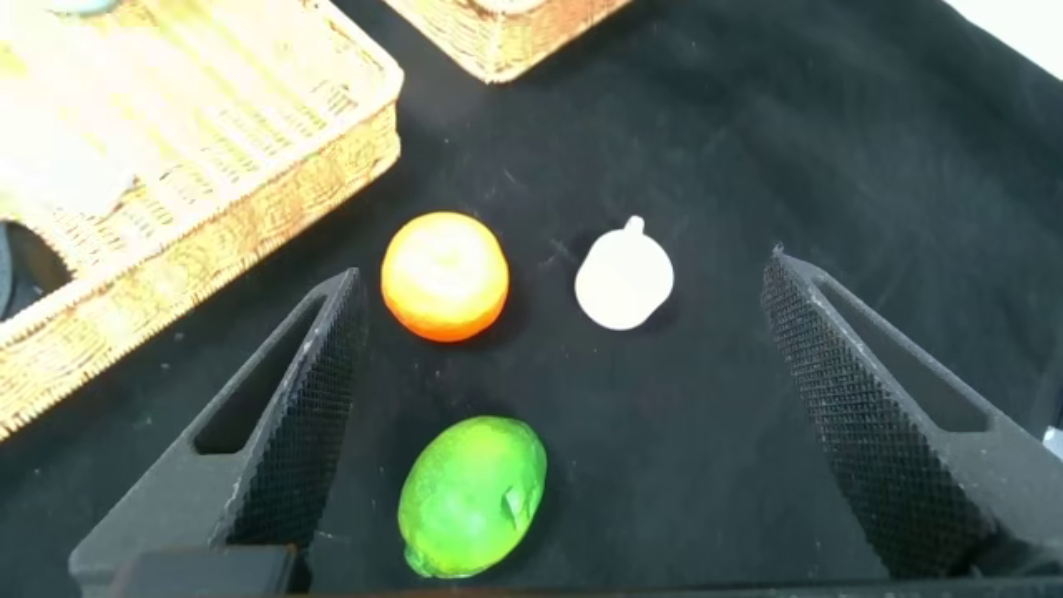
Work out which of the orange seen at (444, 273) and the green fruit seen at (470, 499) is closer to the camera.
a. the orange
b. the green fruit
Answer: b
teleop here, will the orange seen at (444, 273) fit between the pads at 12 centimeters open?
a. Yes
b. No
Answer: a
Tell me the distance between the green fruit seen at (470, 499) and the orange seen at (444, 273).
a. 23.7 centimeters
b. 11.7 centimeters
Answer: b
